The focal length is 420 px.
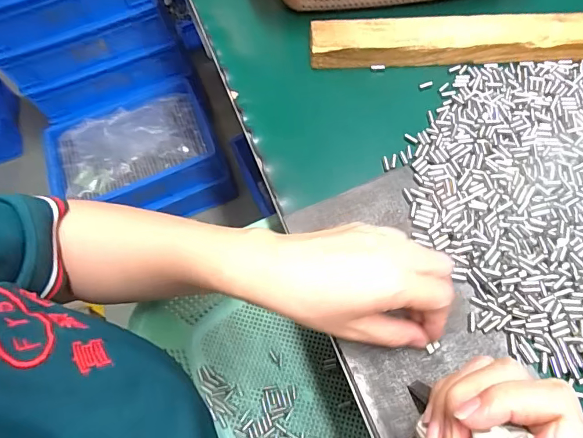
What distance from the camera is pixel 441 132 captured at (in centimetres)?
34.4

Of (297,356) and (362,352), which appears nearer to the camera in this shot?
(362,352)

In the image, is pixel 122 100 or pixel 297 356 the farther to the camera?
pixel 122 100

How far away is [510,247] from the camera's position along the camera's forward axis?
0.897ft

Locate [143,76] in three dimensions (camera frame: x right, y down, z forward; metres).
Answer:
(-0.371, -0.366, 1.164)

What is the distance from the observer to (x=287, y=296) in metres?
0.243

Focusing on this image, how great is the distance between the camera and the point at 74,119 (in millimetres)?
1170

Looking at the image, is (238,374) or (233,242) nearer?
(233,242)

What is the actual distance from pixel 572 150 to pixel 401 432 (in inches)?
9.91

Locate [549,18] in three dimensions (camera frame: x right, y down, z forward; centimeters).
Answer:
(24.0, -18.5, 36.6)

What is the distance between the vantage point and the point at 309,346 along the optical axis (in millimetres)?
422

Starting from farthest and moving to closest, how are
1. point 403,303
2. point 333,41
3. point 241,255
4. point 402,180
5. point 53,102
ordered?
point 53,102 > point 333,41 > point 402,180 > point 241,255 > point 403,303

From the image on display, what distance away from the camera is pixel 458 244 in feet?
0.950

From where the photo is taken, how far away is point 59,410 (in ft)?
0.702

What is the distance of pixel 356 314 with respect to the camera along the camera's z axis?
23.5cm

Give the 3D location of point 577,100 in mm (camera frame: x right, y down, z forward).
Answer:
(247, -102, 335)

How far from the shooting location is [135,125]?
107.1cm

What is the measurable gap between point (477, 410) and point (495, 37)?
336 mm

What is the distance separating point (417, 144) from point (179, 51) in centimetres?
95.4

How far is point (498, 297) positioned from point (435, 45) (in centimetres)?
23.8

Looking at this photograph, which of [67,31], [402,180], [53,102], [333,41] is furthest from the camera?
[53,102]

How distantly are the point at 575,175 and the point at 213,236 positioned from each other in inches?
10.82

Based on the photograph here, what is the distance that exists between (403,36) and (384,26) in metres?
0.022
